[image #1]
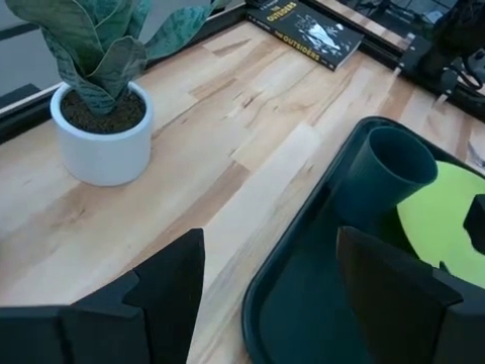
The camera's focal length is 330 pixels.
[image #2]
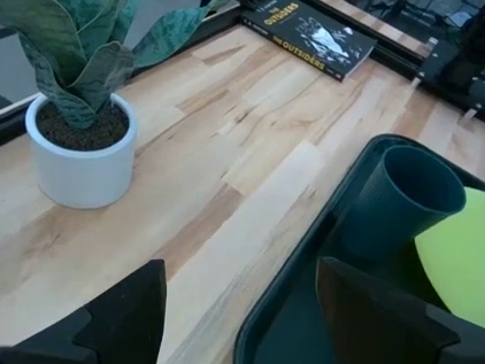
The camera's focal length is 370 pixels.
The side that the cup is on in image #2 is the right.
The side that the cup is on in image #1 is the right.
